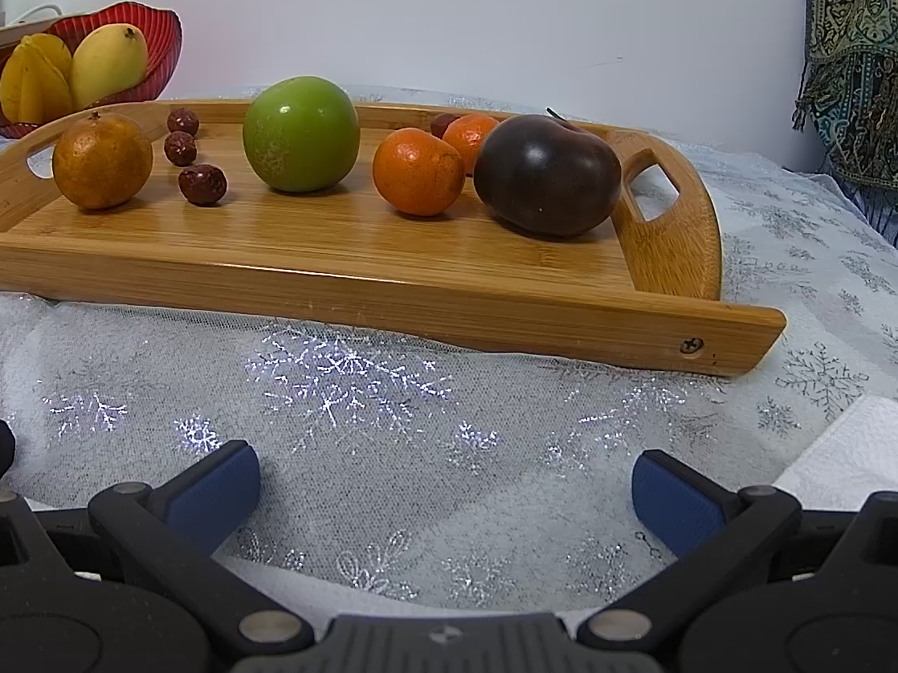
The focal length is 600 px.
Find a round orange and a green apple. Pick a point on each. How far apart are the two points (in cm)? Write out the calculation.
Round orange: pixel (416, 169), depth ~ 24.9 cm
Green apple: pixel (300, 133), depth ~ 26.0 cm
Gap in the image plane ~ 5.8 cm
Depth gap = 26.0 - 24.9 = 1.1 cm
Total distance = sqrt(gap in the image plane**2 + depth gap**2) = sqrt(5.8**2 + 1.1**2) = 5.9 cm
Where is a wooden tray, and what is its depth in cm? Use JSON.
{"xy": [327, 267], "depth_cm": 18.3}
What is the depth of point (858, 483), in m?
0.141
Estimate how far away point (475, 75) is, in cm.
66.2
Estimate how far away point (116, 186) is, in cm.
25.1
